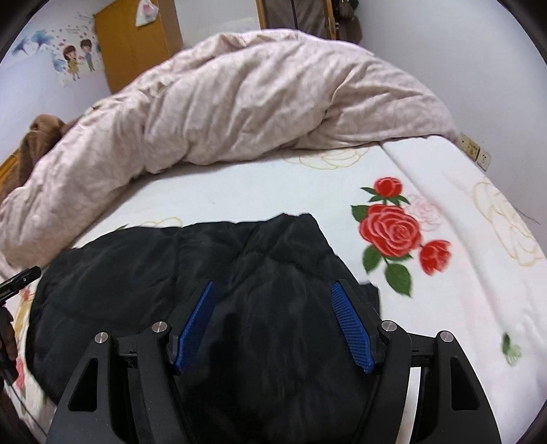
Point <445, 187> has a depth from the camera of 25.7 centimeters.
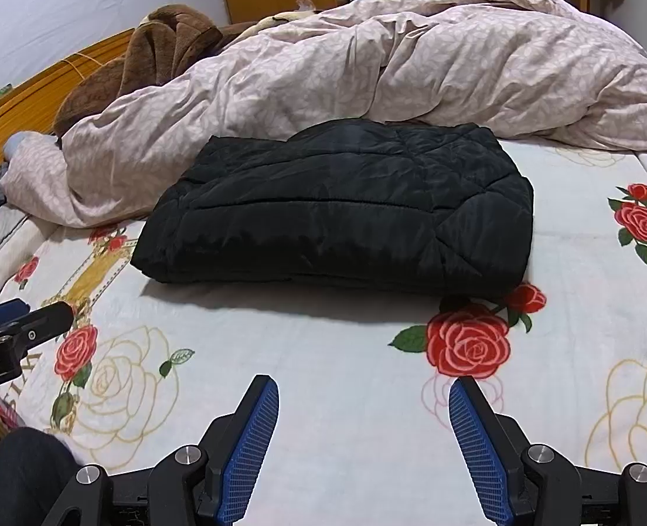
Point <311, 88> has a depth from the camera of 61.5 centimeters.
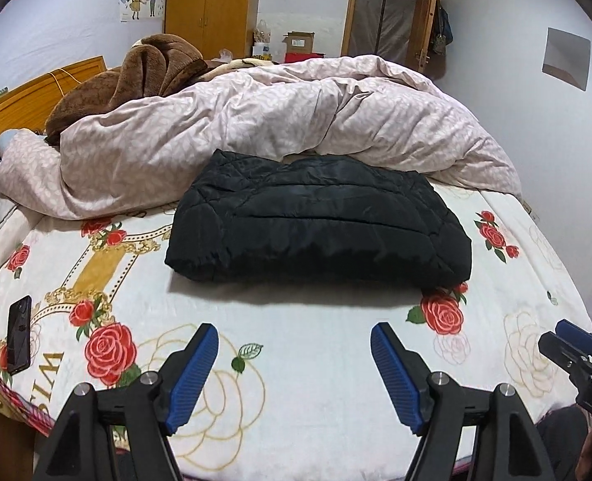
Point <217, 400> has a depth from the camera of 24.7 centimeters.
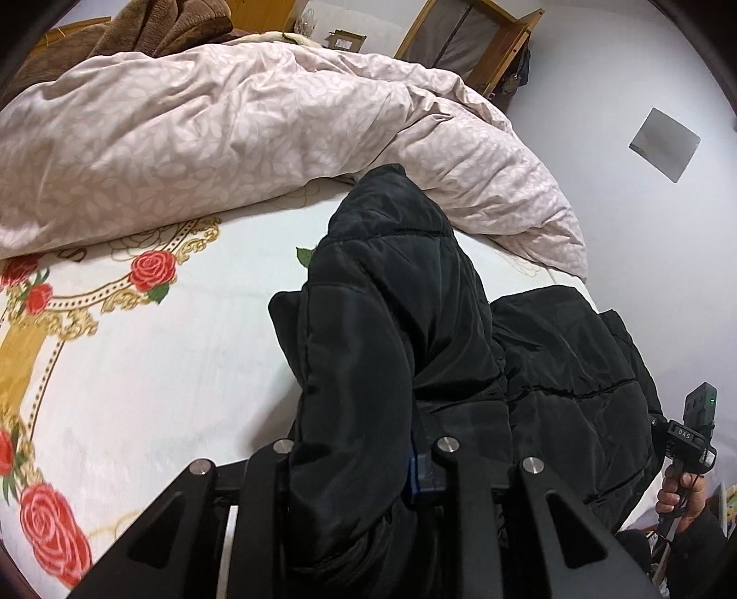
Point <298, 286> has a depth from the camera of 32.6 centimeters.
